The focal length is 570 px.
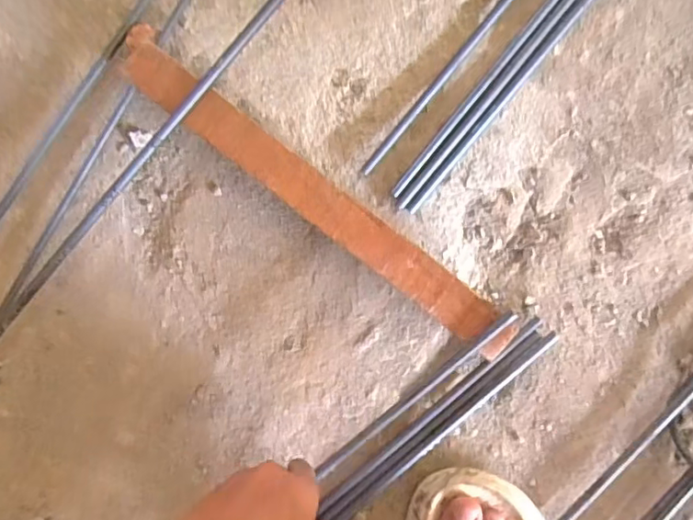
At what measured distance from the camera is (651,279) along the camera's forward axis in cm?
48.3

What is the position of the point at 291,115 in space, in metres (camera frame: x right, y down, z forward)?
(-0.047, -0.125, 0.491)

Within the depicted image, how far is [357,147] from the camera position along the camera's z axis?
48.5 centimetres

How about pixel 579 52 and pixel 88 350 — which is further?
pixel 88 350

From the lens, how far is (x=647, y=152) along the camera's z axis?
46.1 cm

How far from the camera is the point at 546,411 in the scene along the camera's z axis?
49.1cm

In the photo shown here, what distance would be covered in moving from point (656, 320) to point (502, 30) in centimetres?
27.7

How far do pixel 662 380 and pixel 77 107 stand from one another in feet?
1.84

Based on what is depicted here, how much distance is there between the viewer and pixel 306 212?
1.421ft

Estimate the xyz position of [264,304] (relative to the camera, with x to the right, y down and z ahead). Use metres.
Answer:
(-0.072, 0.039, 0.497)

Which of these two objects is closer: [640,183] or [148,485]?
[640,183]

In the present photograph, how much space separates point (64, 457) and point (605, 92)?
22.35 inches

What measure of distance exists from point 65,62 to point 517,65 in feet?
1.28

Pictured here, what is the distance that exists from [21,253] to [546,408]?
48.7cm

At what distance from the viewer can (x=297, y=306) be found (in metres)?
0.49

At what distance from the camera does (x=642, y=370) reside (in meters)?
0.49

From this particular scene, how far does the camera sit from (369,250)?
430 millimetres

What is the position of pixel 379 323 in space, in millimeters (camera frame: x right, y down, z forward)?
(28, 55, 486)

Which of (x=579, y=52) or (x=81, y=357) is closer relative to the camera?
(x=579, y=52)

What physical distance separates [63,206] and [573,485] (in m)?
0.51

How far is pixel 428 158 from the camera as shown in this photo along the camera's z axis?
47.4 cm
